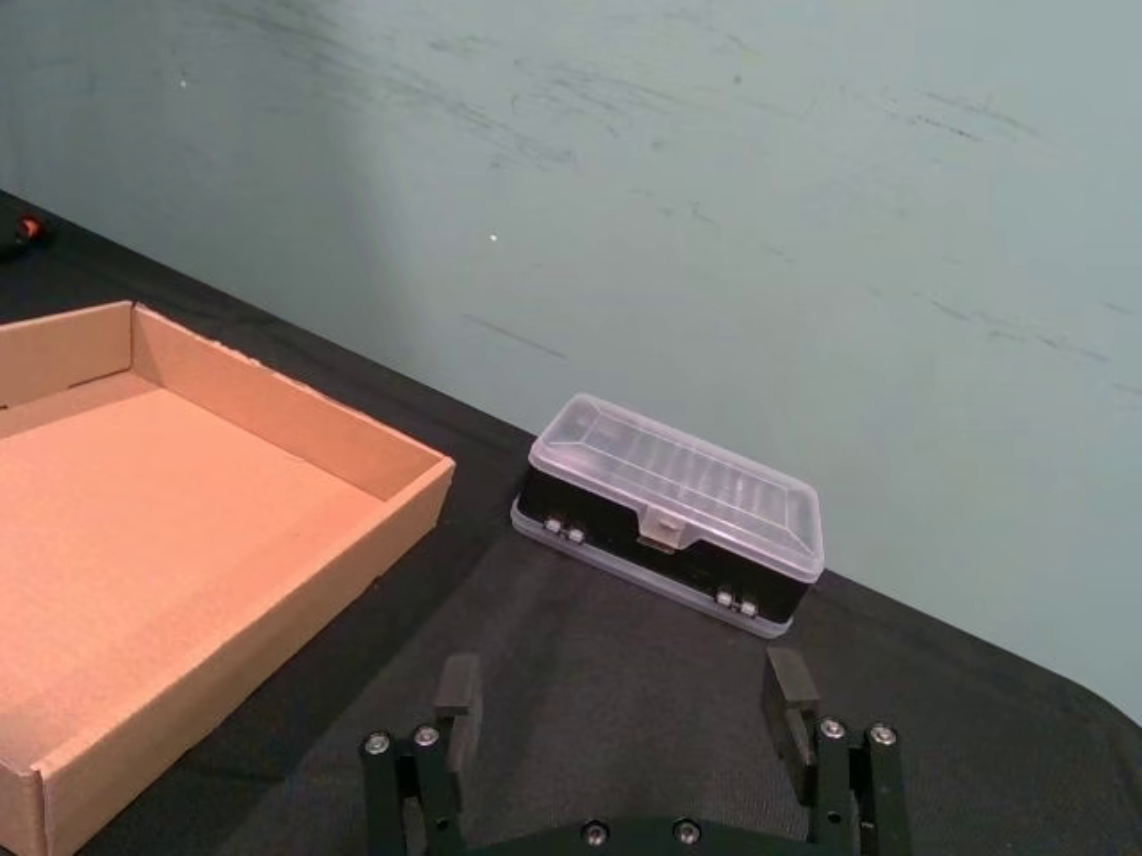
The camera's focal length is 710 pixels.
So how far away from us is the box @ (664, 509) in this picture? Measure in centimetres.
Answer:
35.9 centimetres
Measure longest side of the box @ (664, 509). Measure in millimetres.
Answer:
158 millimetres
